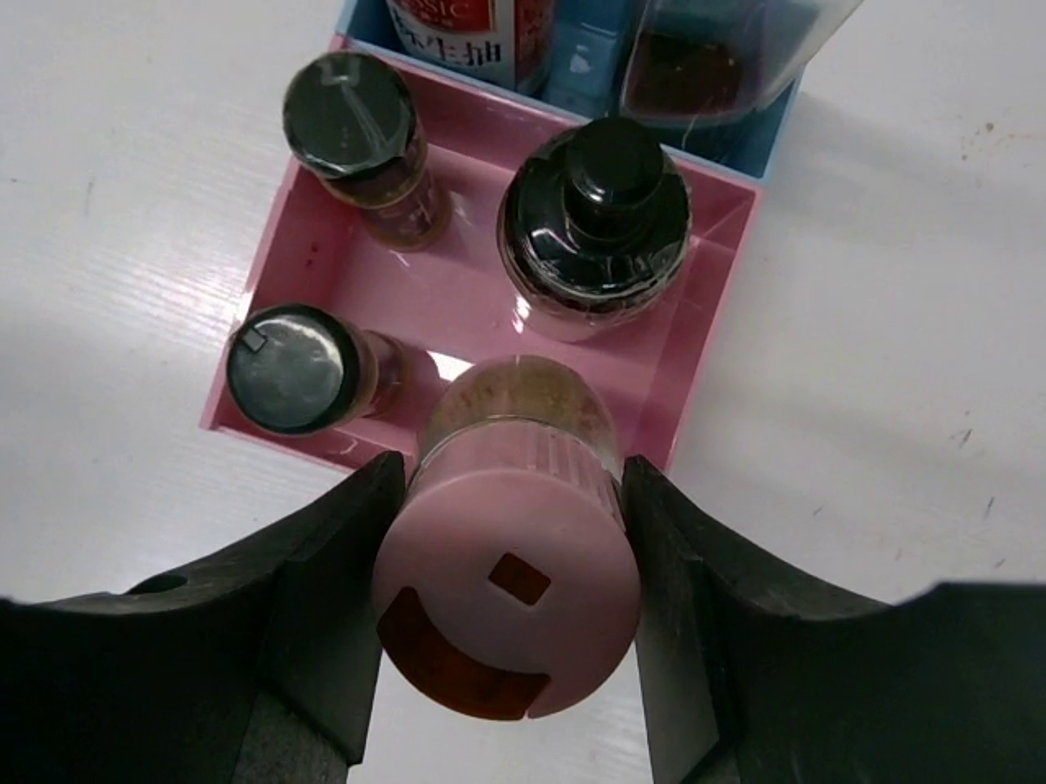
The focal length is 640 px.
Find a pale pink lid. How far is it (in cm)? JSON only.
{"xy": [507, 575], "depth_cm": 10.4}
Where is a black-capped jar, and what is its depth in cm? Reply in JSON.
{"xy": [353, 131], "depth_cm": 19.4}
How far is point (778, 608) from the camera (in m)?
0.062
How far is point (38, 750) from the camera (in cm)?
4.6
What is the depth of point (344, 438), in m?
0.289
